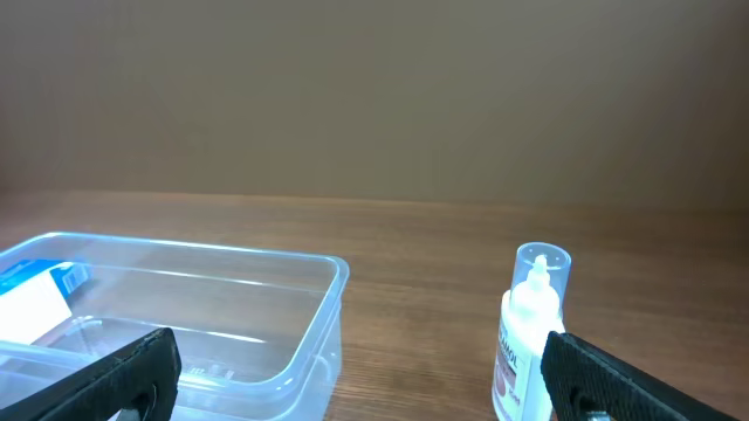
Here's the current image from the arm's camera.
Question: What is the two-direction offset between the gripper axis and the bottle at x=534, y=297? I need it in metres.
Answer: right 0.096 m; down 0.069 m

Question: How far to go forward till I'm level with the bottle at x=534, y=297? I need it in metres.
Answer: around 0.110 m

